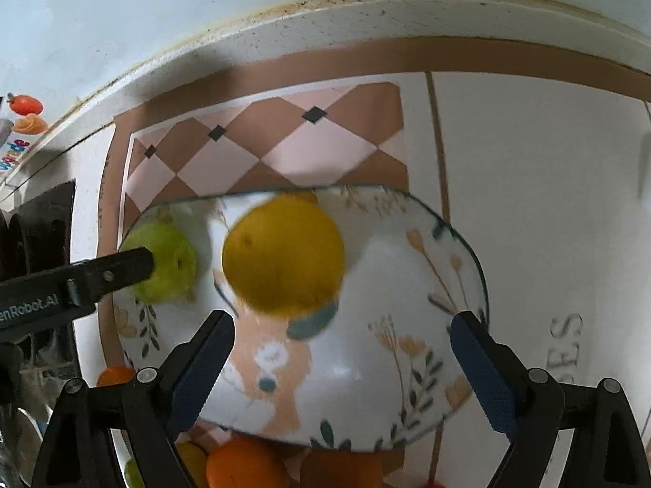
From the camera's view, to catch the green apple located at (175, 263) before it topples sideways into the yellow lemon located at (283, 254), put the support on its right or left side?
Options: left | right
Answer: right
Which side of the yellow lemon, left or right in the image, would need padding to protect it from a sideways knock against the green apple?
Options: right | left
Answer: left
